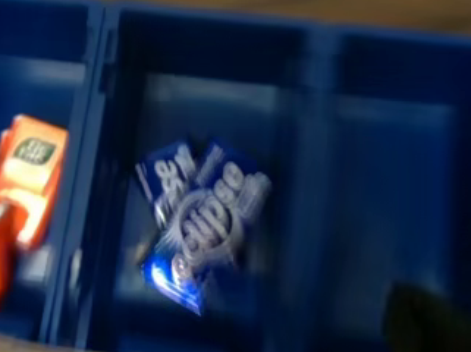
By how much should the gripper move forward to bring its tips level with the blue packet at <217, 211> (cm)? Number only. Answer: 12
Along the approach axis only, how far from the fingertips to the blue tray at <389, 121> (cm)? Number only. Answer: 18
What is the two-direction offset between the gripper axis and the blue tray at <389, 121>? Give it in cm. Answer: right 12 / down 5
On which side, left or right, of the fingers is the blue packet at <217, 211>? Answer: right
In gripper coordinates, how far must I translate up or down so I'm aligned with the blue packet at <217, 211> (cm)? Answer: down 7
